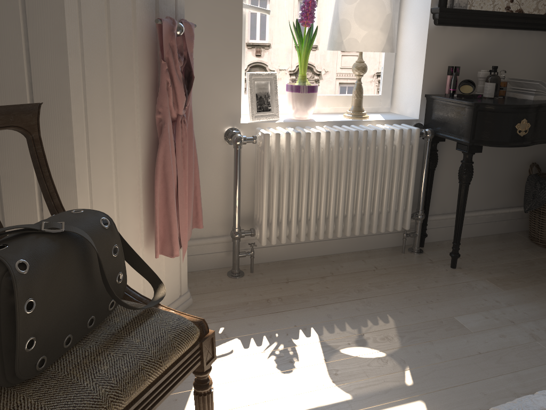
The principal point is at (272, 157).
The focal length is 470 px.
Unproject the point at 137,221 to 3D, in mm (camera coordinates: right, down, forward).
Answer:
(-457, 216, 1584)

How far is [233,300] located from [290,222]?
43 cm

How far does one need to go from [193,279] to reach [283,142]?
741 mm

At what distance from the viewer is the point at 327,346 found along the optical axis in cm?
168

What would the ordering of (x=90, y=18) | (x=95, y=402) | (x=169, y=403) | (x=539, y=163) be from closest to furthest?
1. (x=95, y=402)
2. (x=90, y=18)
3. (x=169, y=403)
4. (x=539, y=163)

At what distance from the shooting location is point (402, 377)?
1540 millimetres

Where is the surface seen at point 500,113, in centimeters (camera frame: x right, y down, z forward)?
(100, -19, 208)

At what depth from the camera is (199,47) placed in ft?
6.52

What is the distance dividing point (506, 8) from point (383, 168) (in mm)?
1080

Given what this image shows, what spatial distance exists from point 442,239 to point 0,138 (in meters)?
2.25

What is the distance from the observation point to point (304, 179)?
2.11 meters

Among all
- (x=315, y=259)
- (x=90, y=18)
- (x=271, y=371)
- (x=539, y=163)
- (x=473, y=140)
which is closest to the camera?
(x=90, y=18)

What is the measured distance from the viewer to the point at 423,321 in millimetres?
1859

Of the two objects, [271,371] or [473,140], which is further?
[473,140]

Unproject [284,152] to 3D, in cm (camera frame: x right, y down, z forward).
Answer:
(5, -2, 206)

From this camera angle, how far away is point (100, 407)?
0.77m

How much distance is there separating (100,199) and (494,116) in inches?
65.8

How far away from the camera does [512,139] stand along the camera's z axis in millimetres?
2106

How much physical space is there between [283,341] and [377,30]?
1398 mm

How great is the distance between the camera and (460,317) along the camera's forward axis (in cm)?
190

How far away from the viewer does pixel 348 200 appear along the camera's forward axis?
222 cm

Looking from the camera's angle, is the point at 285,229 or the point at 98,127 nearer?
the point at 98,127

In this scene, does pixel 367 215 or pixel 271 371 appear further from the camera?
pixel 367 215
